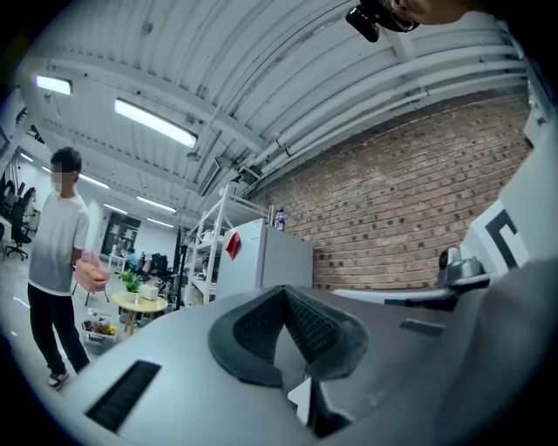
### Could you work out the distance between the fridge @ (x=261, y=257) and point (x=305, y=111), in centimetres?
164.3 centimetres

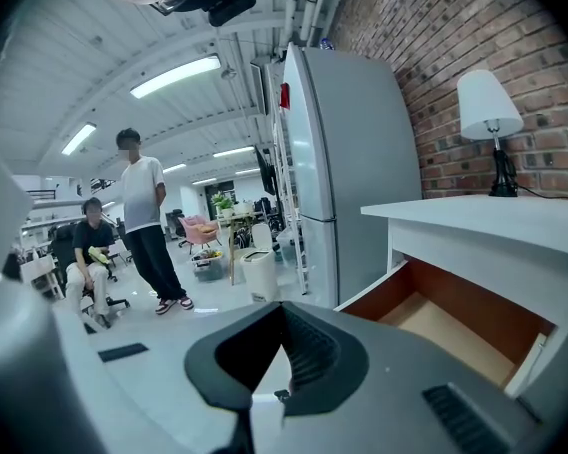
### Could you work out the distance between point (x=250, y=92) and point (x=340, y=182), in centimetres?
292.1 centimetres

